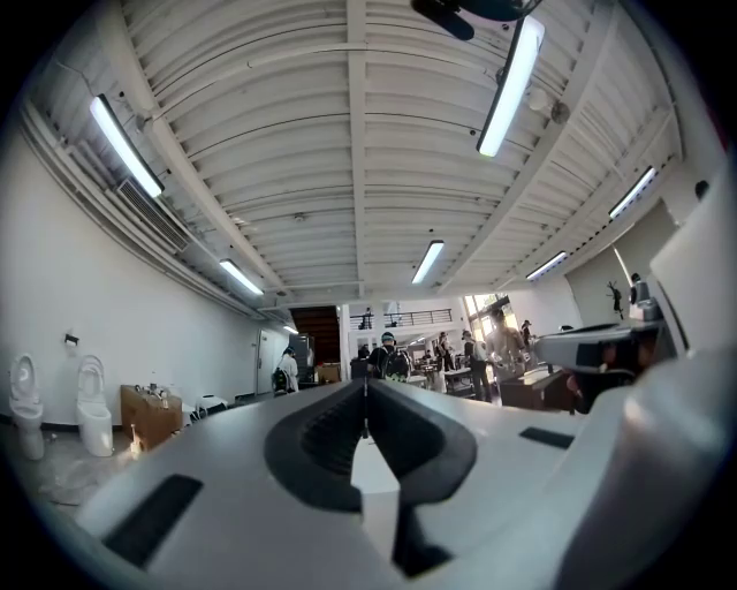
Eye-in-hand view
Q1. Quick check: how far is the surface at <298, 167> from the surface at <478, 264>?
A1. roughly 360 cm

Q2. Would the surface at <294, 168> be farther from the viewpoint than the surface at <258, 256>? Reply YES or NO.
A2. NO

Q3. Judging from the image, how far is the surface at <258, 256> from the surface at <222, 214>?
A3. roughly 90 cm

Q4. Is the surface at <492, 227> in excess of 500 cm from the lens? Reply YES or NO.
A4. NO

Q5. What's the distance to the surface at <478, 264> from the camera position?
A5. roughly 328 cm

Q6. distance from camera to the surface at <298, 167>?
A6. roughly 134 cm

Q7. Compute the depth difference, the surface at <423, 237> minus the surface at <222, 214>.
A7. roughly 90 cm

Q8. How much is the distance from the surface at <294, 168> to the surface at <492, 227>?
A8. roughly 253 cm

